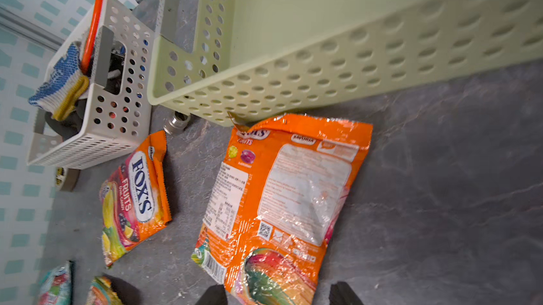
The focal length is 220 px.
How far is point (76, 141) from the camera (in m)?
0.301
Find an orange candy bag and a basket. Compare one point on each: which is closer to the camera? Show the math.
Orange candy bag: pixel (292, 163), depth ≈ 17.8 cm
Basket: pixel (118, 115), depth ≈ 30.9 cm
Depths: 17.8 < 30.9
Answer: orange candy bag
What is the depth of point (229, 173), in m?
0.210
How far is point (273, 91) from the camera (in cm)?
17.2
